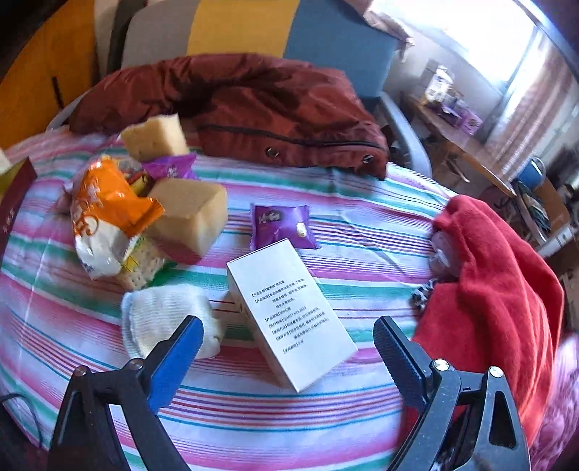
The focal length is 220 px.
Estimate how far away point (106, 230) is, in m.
0.120
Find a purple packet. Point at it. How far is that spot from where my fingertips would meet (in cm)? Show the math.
Where the fingertips would meet: pixel (290, 315), depth ≈ 12.9 cm
Purple packet: pixel (282, 224), depth ≈ 20.0 cm
Forward = object depth − fingertip depth = 20.0 − 12.9 = 7.1 cm
Right of the fingertips ≈ -0.6 cm
Down from the fingertips ≈ -6.3 cm
Distance = √(forward² + right² + down²) = √(7.1² + (-0.6)² + (-6.3)²) = 9.5 cm
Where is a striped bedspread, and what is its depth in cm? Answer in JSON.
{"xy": [253, 409], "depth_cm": 14.1}
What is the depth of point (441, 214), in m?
0.285
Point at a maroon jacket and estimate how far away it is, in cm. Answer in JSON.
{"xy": [253, 105], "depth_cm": 24.8}
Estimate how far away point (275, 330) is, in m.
0.131
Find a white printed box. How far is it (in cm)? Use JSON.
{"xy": [293, 308], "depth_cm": 14.0}
